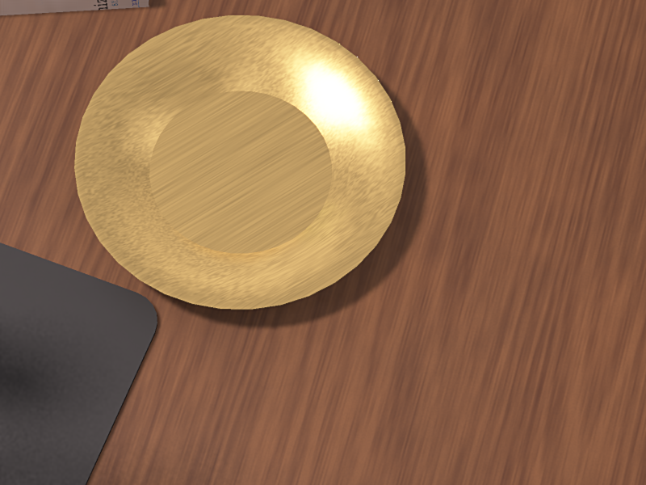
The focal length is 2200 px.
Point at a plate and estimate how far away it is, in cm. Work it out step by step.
Pixel: (240, 162)
Edge pixels: (75, 162), (404, 162)
Size in pixels = 404 - 75 = 329 px
Real size: about 14.2 cm
Depth = focal length * real size / size in pixels = 2200 * 14.2 / 329 = 95.0 cm
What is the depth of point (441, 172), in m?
0.968
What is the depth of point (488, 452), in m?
0.913
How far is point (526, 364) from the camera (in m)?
0.930
